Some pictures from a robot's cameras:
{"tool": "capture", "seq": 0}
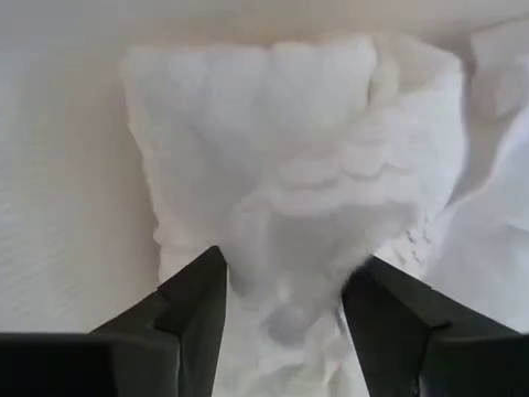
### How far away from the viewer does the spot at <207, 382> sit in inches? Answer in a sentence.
The distance between the camera and the spot at <207, 382> comes out to 3.2 inches.

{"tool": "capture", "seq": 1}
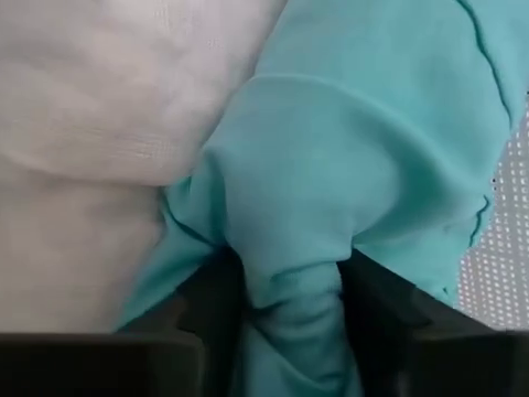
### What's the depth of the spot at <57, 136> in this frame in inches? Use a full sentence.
Looking through the camera, the spot at <57, 136> is about 3.0 inches away.

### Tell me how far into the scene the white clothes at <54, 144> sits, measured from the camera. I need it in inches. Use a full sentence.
The z-distance from the camera to the white clothes at <54, 144> is 3.0 inches.

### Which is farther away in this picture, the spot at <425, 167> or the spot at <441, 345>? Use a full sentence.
Between the spot at <425, 167> and the spot at <441, 345>, the one lying at greater depth is the spot at <425, 167>.

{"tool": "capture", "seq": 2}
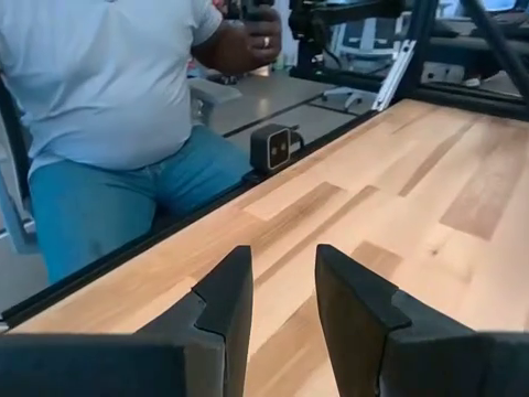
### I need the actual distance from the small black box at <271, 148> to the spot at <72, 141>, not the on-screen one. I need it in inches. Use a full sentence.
A straight line from the small black box at <271, 148> to the spot at <72, 141> would be 18.6 inches long.

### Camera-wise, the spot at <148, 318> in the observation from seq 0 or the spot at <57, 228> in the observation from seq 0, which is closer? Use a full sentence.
Of the spot at <148, 318> in the observation from seq 0 and the spot at <57, 228> in the observation from seq 0, the one in front from the camera's view is the spot at <148, 318> in the observation from seq 0.

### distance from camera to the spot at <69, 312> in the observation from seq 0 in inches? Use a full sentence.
The spot at <69, 312> in the observation from seq 0 is at a depth of 9.6 inches.

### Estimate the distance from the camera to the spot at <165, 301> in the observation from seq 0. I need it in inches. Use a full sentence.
From where the picture was taken, the spot at <165, 301> in the observation from seq 0 is about 2.7 inches away.

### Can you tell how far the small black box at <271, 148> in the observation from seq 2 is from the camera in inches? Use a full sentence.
Along the camera's viewing axis, the small black box at <271, 148> in the observation from seq 2 is 16.7 inches out.

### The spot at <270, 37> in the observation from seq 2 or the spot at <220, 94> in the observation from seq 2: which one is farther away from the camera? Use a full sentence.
Checking the spot at <270, 37> in the observation from seq 2 against the spot at <220, 94> in the observation from seq 2, the farther from the camera turns out to be the spot at <220, 94> in the observation from seq 2.

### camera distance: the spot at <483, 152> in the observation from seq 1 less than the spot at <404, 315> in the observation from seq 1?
No

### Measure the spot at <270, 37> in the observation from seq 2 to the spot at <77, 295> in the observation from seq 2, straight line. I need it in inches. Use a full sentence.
The estimated distance from the spot at <77, 295> in the observation from seq 2 to the spot at <270, 37> in the observation from seq 2 is 21.6 inches.

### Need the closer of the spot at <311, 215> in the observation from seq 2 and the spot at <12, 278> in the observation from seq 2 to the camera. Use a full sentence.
Of the spot at <12, 278> in the observation from seq 2 and the spot at <311, 215> in the observation from seq 2, the one nearer the lens is the spot at <311, 215> in the observation from seq 2.

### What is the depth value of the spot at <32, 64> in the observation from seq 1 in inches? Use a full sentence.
The spot at <32, 64> in the observation from seq 1 is at a depth of 2.9 inches.

